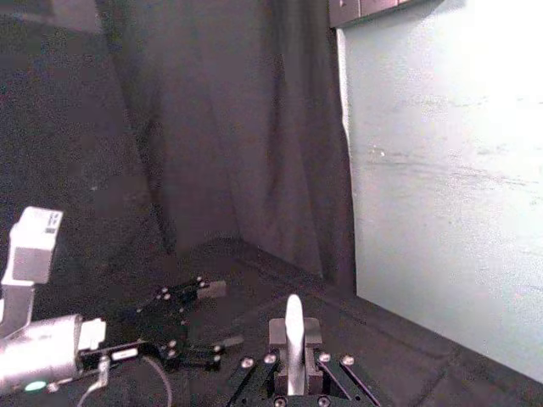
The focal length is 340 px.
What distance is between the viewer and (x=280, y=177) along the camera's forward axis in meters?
0.87

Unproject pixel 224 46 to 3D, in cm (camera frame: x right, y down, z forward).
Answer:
(-10.4, -35.1, 73.9)

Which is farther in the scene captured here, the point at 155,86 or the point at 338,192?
the point at 338,192

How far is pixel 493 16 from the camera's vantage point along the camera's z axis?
553mm

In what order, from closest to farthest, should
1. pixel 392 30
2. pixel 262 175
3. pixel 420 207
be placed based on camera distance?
pixel 392 30, pixel 420 207, pixel 262 175

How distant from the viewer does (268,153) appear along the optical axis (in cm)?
84.3

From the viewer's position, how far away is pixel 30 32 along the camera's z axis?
58.8cm

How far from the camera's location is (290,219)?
905mm

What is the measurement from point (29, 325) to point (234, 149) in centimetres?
59.0

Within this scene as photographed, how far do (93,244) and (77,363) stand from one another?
47.2 cm

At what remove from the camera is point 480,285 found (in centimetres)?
69.0

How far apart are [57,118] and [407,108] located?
2.319 feet

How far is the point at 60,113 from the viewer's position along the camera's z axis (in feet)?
2.08

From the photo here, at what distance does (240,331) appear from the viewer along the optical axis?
19.64 inches

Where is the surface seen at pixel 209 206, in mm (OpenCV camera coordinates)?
(-154, 6, 842)

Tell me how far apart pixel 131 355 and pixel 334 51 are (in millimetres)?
750

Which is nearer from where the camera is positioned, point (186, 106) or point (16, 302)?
point (16, 302)

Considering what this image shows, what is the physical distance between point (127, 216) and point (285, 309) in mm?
431

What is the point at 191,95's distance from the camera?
0.75m

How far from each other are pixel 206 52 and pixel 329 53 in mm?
285

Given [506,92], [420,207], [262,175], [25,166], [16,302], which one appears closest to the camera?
[16,302]

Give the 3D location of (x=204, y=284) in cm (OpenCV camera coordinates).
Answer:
(-7.9, 9.5, 39.6)
